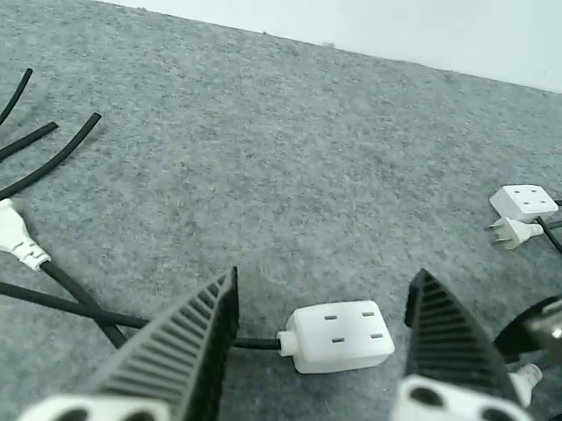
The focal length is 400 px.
Q1. Give me the range from the camera to the white rectangular plastic outlet block at (338,335). Use centimetres. Leave out the unit.
A1. 19.2

Q2. How far is the white rectangular plastic outlet block at (338,335) to pixel (77,69), in centimetres? Leave out the unit.
A2. 27.0

Q3. So how far away from us is pixel (77,69) in this picture, in centimetres? Leave out the unit.
A3. 30.1

Q4. Check: pixel (143,220) nearer than 50 centimetres to camera? True or false?
A4. True.

Q5. What distance separates pixel (29,191) from the camera, in centimetres? Leave out the unit.
A5. 21.9

Q6. quick check: pixel (439,61) or pixel (325,205) closer to cam?
A6. pixel (325,205)

Q7. Distance of pixel (29,191) relative to pixel (277,191), in centimetres? Leave out the unit.
A7. 14.7

